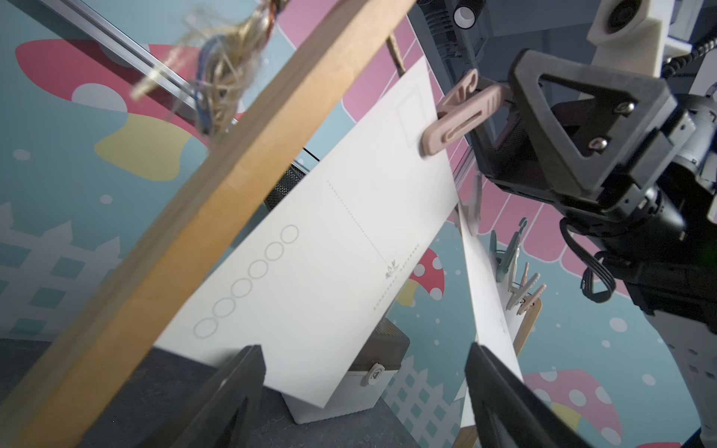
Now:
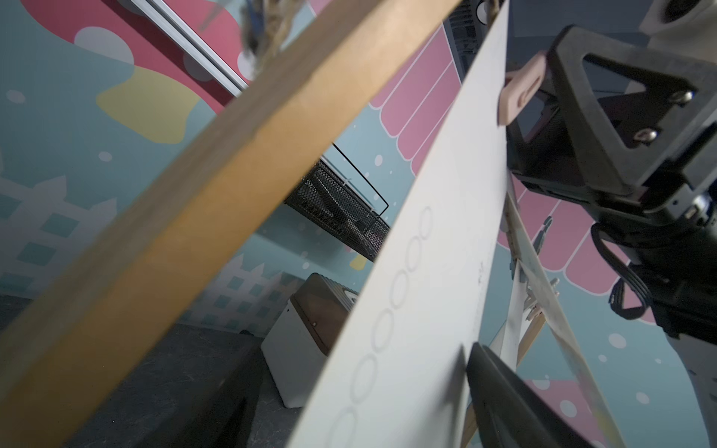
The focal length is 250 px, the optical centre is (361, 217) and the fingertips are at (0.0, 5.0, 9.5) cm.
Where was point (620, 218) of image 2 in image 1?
[583, 215]
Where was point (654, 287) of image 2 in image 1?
[618, 270]
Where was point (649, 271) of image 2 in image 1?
[613, 256]
